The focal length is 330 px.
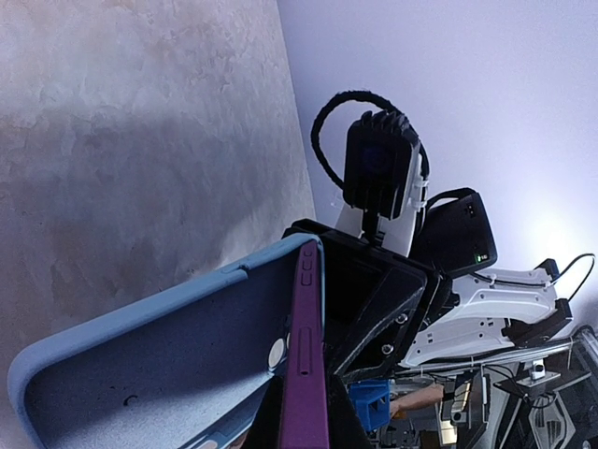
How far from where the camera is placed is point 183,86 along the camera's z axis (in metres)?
0.213

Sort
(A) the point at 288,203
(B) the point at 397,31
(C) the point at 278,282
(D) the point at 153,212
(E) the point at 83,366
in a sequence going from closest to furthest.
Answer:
(E) the point at 83,366 → (C) the point at 278,282 → (D) the point at 153,212 → (A) the point at 288,203 → (B) the point at 397,31

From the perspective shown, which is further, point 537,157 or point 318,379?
point 537,157

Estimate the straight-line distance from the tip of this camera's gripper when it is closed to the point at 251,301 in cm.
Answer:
4.4

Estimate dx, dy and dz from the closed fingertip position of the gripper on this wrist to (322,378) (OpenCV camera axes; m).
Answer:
(0.004, -0.014, -0.020)

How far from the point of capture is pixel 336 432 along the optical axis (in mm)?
63

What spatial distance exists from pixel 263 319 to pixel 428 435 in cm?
411.2

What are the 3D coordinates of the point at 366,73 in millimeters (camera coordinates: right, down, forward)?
(132, -300, 599)

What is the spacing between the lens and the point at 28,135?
0.095 meters

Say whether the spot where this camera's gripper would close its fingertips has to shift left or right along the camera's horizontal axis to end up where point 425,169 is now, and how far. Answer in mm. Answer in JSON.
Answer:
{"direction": "right", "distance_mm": 69}

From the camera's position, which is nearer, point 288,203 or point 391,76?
point 288,203

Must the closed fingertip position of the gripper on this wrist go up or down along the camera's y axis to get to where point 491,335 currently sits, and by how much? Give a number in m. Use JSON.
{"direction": "down", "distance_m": 0.128}

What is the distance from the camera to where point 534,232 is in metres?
0.629

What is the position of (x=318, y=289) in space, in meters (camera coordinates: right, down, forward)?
(0.006, 0.023, 0.115)

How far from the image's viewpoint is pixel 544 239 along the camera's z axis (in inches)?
24.74

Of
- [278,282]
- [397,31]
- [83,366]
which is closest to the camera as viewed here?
[83,366]

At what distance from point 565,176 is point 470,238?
1.951 feet

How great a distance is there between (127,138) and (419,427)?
13.784 ft

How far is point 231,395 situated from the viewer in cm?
12.9

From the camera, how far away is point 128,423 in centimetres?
8.7

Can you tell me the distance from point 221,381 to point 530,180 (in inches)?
28.75

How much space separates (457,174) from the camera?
62.9 centimetres

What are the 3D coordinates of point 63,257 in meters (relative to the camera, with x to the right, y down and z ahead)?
(-0.097, 0.013, 0.111)

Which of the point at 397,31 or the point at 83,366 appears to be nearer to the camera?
the point at 83,366

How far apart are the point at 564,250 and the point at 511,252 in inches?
6.24

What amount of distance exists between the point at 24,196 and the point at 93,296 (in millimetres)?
53

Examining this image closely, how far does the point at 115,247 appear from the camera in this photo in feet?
0.467
